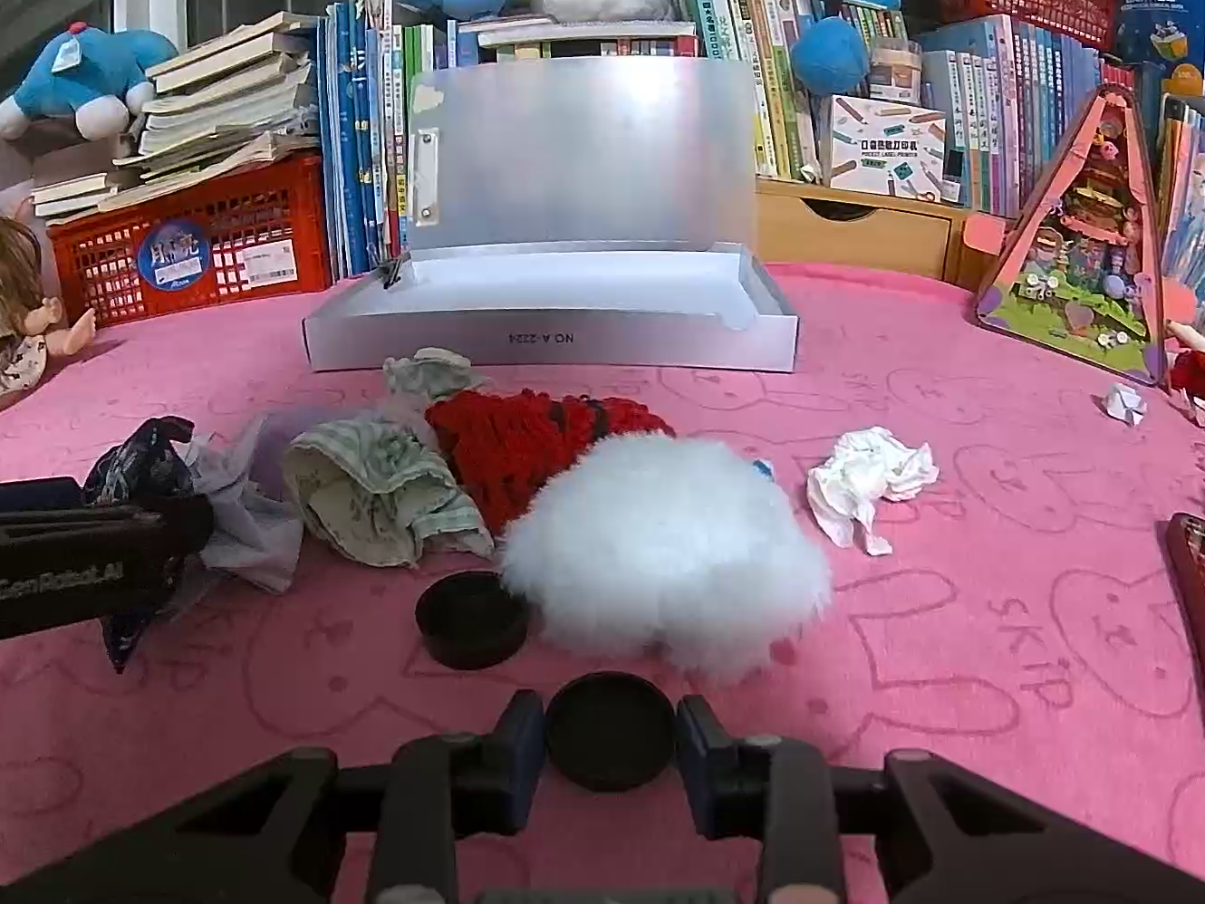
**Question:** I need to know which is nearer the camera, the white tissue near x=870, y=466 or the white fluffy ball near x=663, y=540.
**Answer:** Comparing the white tissue near x=870, y=466 and the white fluffy ball near x=663, y=540, the smaller distance from the camera belongs to the white fluffy ball.

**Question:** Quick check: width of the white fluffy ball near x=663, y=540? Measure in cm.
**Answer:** Edge to edge, the white fluffy ball near x=663, y=540 spans 7.8 centimetres.

